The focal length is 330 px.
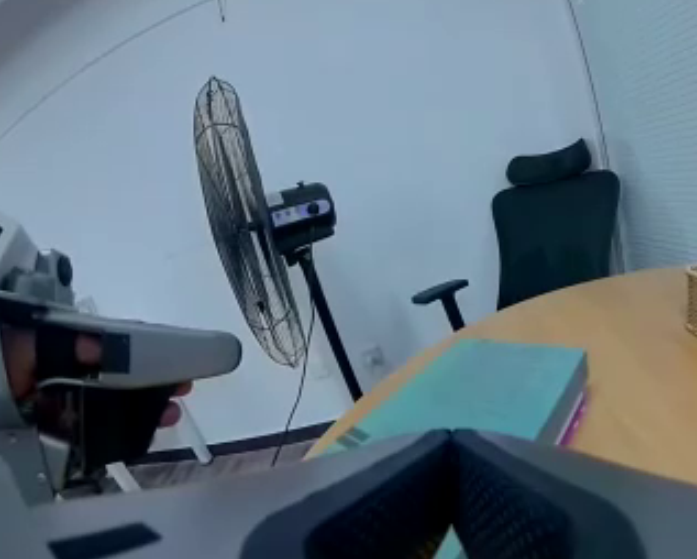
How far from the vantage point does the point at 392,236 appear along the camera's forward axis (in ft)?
4.357

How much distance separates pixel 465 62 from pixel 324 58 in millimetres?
548

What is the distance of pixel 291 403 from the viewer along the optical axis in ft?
5.349

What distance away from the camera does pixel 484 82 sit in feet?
3.443

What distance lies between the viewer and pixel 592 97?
2.701 ft

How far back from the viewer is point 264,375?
63.57 inches

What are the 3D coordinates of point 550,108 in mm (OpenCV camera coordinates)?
(723, -657, 989)

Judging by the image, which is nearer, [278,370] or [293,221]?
[293,221]

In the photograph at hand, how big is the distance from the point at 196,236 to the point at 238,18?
92.6cm

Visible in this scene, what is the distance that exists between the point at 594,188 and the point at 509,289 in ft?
1.584

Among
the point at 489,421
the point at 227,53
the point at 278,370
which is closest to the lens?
the point at 489,421

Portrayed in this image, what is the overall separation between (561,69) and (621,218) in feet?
1.969

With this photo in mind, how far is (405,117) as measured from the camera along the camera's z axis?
1.180 metres

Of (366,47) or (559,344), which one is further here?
(366,47)

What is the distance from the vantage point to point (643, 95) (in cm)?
58.5

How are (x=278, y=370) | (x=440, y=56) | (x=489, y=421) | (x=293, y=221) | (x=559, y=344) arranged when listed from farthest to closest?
(x=278, y=370)
(x=440, y=56)
(x=293, y=221)
(x=559, y=344)
(x=489, y=421)

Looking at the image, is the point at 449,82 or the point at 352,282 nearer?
the point at 449,82

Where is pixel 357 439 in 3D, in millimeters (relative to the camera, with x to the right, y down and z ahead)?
(2, 147, 299)

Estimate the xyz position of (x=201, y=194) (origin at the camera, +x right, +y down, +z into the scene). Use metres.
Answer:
(-0.643, -0.349, 1.440)

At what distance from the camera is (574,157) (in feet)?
3.001

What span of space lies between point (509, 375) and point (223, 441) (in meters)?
1.878

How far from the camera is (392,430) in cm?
29.2

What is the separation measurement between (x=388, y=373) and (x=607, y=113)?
1.372 metres
